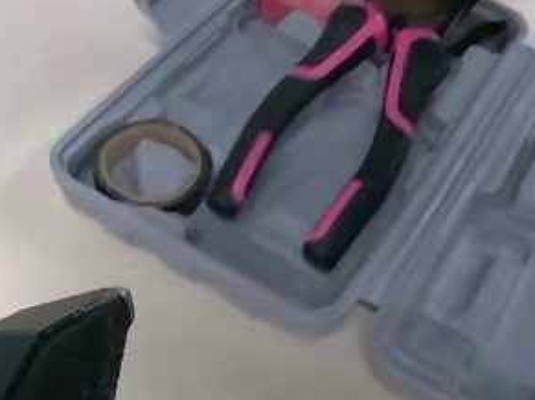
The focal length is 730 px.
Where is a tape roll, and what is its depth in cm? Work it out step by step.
Pixel: (120, 147)
Opposite edges: (100, 153), (210, 175)
Span in the image = sqrt((210 - 100)^2 + (175 - 153)^2) = 112 px
Physical span ≈ 4.1 cm
Depth = focal length * physical span / span in the image = 730 * 4.1 / 112 = 26.7 cm
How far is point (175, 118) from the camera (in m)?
0.28
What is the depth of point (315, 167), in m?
0.28
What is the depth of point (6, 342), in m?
0.07
